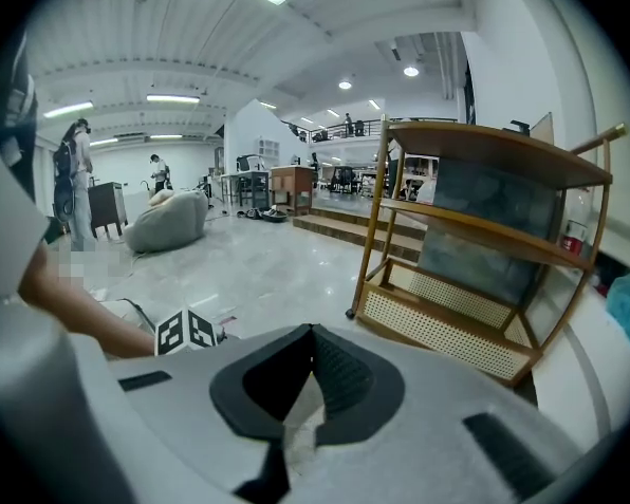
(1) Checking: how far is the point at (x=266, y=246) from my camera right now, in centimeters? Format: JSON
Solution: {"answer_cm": 128}
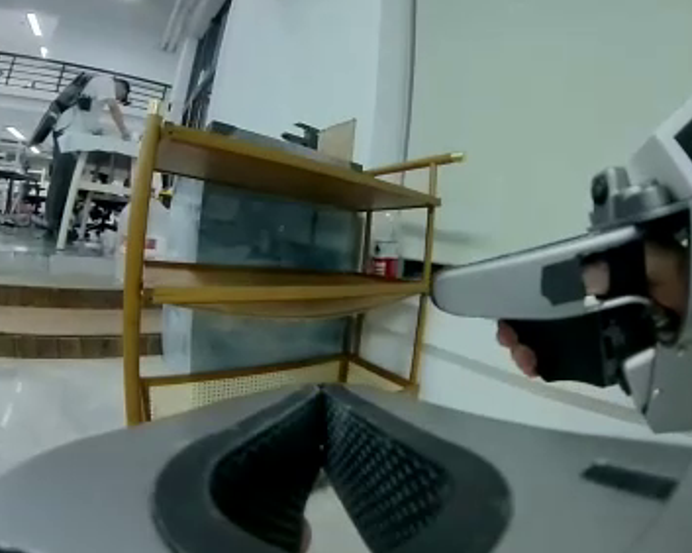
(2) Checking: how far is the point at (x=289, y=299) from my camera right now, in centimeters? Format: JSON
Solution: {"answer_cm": 47}
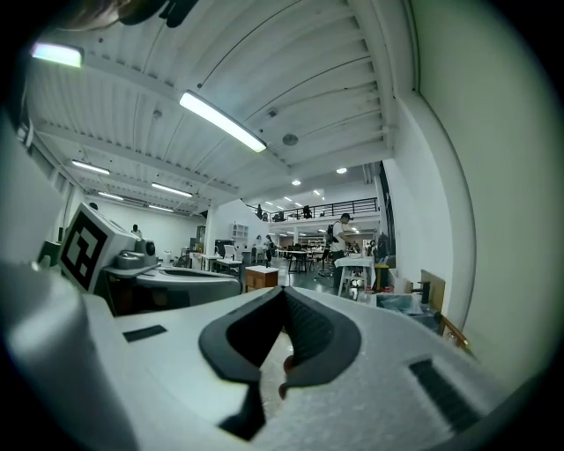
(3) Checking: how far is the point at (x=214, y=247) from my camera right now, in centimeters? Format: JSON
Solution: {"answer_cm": 463}
